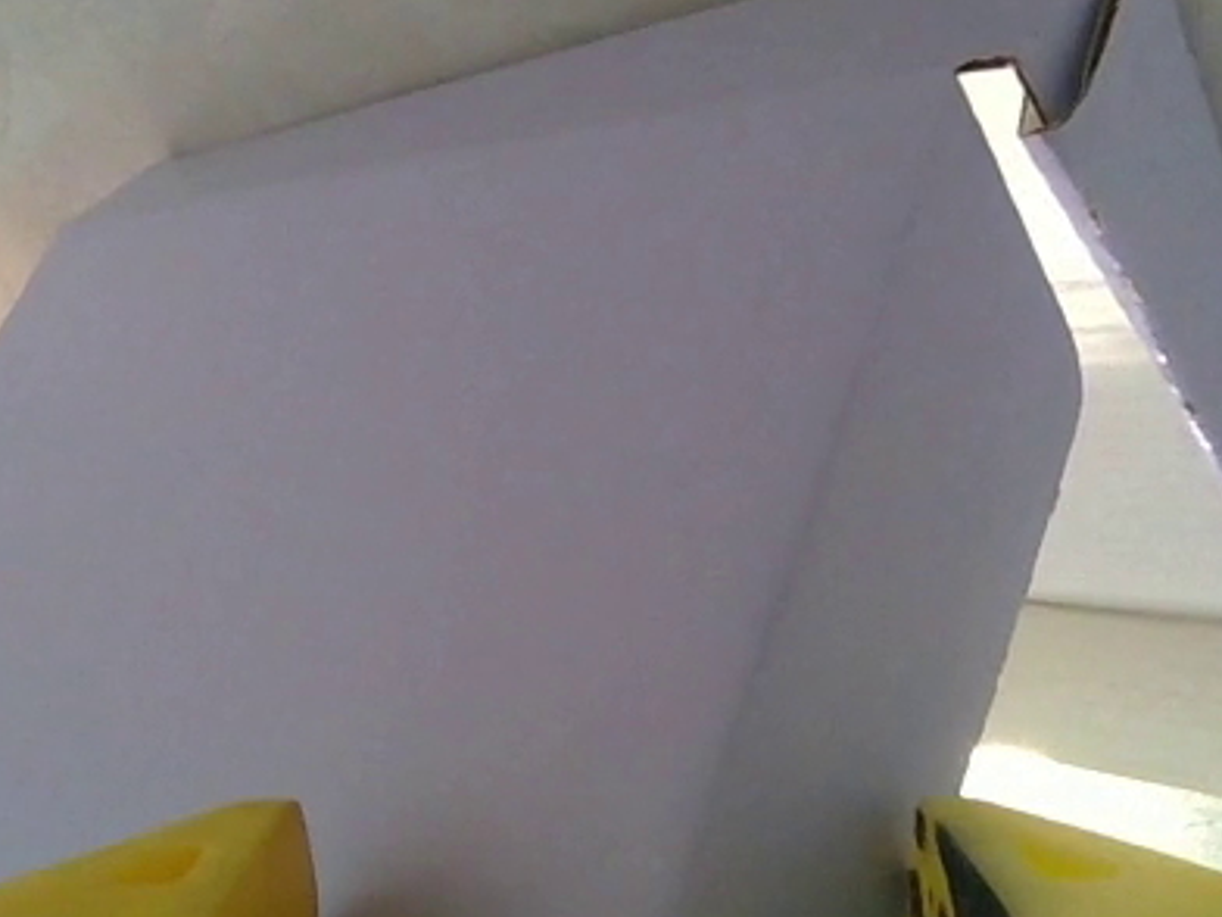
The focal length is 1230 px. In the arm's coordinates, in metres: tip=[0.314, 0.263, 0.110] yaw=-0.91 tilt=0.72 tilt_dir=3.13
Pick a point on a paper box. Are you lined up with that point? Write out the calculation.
Paper box: at (525, 466)
Where the gripper would land if lowered straight down: (1008, 67)
Error right in the picture ≈ -0.023 m
Error up in the picture ≈ -0.002 m
Picture right, in the arm's axes = (cos(yaw), sin(yaw)) = (cos(-0.91), sin(-0.91)) = (0.614, -0.790)
Picture up, in the arm's axes = (-sin(yaw), cos(yaw)) = (0.790, 0.614)
Move = error right · picture right + error up · picture up = -0.023 · (0.614, -0.790) + (-0.002) · (0.790, 0.614) = (-0.016, 0.017) m
Target = tip + move = (0.314, 0.263) + (-0.016, 0.017) = (0.298, 0.280) m
Distance to move = √((-0.016)² + 0.017²) = 0.023 m
Lined up (within 0.02 m)? 0.023 ≥ 0.02, so no
